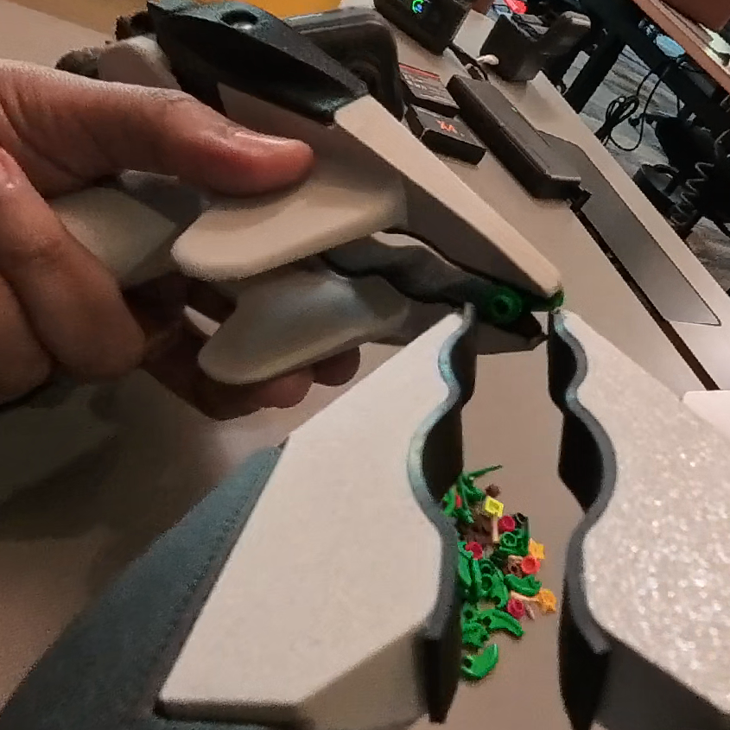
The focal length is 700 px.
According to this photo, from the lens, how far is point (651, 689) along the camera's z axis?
6.3cm

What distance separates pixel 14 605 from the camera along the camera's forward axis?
195mm

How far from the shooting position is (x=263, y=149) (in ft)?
0.528

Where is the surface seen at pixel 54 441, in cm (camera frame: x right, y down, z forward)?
(-8.5, 2.3, 23.0)

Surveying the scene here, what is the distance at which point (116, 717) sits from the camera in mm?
69

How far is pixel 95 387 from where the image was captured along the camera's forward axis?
0.249 m

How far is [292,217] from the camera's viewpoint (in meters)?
0.159

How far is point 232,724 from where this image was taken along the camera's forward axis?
0.217ft

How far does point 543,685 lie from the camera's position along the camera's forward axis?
23.7cm

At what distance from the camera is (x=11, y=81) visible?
0.584 ft

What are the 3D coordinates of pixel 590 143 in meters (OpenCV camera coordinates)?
(0.253, -0.241, 0.721)

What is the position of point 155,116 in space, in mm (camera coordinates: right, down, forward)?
(-42, -54, 167)
